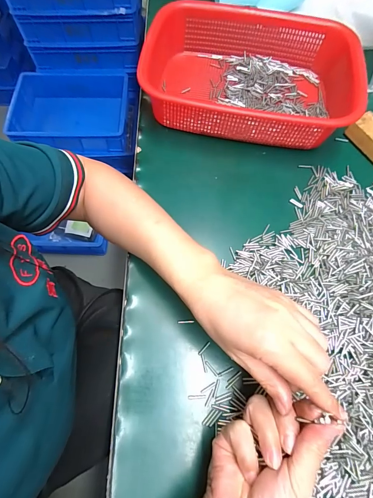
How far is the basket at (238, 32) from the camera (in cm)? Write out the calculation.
Opposite edges: (138, 59), (368, 92)
Real size ≈ 33.3 cm
Size in pixels = √((368 - 138)² + (92 - 59)²) = 232 px
Focal length ≈ 300 px
Distance from the camera = focal length · real size / size in pixels = 300 · 33.3 / 232 = 43.1 cm
